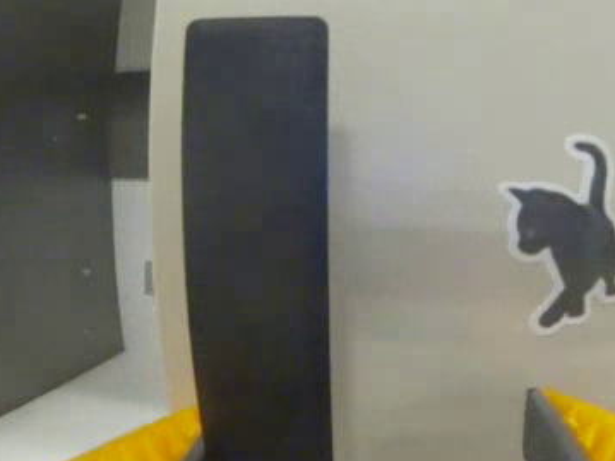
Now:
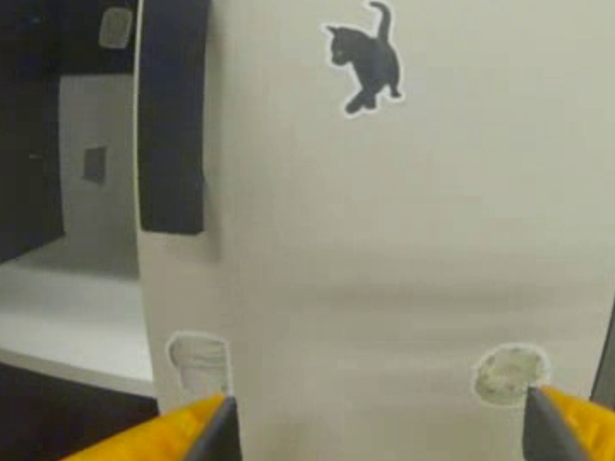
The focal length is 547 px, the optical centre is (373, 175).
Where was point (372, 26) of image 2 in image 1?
[580, 167]
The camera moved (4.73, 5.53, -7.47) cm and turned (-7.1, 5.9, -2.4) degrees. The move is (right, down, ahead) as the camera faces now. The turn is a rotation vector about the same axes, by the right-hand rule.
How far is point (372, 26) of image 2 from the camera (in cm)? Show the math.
Match in image 1: (580, 167)
Lens distortion: too large to triangulate
Depth by eye ≈ 23.7 cm
